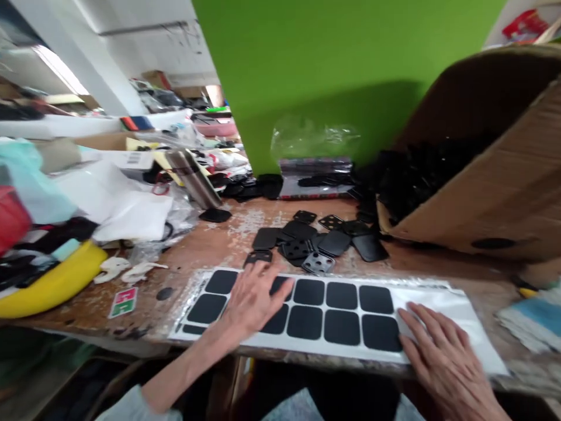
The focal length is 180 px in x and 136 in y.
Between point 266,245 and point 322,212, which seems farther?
point 322,212

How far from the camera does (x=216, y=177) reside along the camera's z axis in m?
0.749

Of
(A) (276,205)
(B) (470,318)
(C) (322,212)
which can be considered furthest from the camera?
(A) (276,205)

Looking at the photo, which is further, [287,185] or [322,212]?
[287,185]

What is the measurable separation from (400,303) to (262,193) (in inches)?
20.14

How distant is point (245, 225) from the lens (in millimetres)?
534

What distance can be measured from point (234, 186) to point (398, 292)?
61.8 cm

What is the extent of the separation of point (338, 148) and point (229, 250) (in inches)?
19.61

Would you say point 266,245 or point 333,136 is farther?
point 333,136

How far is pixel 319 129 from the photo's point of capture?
1.743 feet

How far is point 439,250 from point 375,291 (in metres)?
0.196

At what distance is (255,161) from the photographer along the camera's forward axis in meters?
0.655

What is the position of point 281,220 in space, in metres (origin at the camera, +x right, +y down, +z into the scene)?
(0.006, 0.038, 0.523)

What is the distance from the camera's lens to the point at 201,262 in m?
0.443

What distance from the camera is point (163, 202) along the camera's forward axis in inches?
22.58

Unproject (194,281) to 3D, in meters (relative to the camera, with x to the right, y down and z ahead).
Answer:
(-0.174, 0.191, 0.399)

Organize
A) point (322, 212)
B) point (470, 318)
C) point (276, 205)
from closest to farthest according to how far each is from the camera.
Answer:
point (470, 318) → point (322, 212) → point (276, 205)

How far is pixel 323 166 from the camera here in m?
0.602

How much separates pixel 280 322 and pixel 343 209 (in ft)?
1.250

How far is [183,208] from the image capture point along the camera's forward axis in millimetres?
591

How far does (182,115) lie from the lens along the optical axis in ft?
4.577

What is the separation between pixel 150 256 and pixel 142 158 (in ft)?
1.220

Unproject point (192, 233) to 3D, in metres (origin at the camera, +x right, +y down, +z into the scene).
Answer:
(-0.242, 0.082, 0.541)
